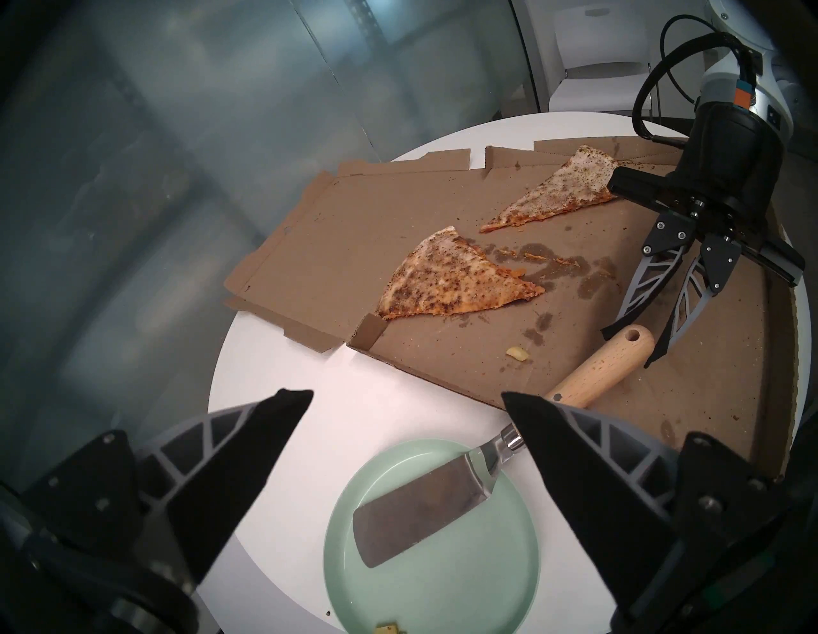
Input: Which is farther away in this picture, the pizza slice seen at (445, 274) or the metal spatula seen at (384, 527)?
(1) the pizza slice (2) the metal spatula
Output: 1
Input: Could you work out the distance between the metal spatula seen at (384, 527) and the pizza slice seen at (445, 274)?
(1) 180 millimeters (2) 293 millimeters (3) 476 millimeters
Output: 2
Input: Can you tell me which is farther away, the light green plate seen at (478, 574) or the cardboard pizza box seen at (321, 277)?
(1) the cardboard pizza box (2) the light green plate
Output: 1
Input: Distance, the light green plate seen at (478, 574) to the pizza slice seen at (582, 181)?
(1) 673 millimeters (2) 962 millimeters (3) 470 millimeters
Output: 3
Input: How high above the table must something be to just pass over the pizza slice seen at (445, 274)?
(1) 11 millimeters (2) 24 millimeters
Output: 2
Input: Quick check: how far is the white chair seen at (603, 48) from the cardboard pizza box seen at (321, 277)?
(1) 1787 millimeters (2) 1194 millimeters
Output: 1
